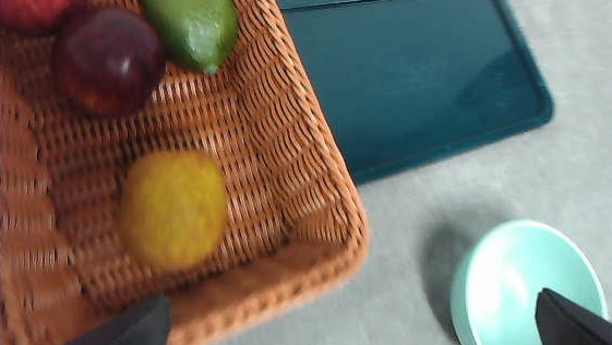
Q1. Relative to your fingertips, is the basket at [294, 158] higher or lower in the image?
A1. higher

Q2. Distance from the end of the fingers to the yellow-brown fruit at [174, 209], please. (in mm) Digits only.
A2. 182

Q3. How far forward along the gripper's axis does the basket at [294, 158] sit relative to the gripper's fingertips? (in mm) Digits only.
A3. 210

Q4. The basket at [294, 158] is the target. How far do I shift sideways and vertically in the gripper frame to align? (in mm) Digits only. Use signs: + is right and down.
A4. -42, 27

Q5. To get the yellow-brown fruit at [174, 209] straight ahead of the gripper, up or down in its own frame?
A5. down

